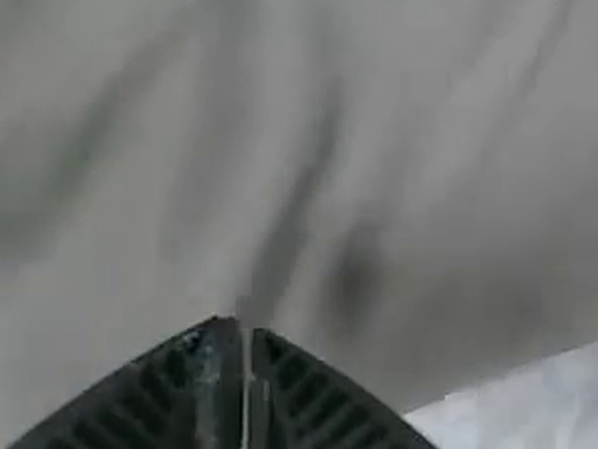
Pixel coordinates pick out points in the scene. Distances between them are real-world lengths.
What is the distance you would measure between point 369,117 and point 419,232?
0.027 m

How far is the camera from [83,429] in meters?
0.106

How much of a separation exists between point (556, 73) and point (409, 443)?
10.4 cm

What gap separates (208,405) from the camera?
0.388 ft

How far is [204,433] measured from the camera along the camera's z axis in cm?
11.9

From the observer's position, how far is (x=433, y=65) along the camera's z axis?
0.186 meters

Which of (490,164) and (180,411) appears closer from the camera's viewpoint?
(180,411)

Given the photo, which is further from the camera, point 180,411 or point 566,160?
point 566,160

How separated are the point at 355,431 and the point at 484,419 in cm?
10.9

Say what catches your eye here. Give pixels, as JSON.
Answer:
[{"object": "olive shirt", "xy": [305, 57]}]

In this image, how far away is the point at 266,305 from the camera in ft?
0.639

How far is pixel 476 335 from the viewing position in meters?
0.202

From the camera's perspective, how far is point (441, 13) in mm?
184

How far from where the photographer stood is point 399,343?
0.202m

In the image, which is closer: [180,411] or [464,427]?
[180,411]

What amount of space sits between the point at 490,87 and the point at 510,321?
2.04 inches

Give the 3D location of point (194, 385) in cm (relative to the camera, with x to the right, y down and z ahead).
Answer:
(-1.3, 2.1, 11.8)

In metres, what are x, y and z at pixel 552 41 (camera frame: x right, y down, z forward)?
(0.050, -0.036, 0.182)
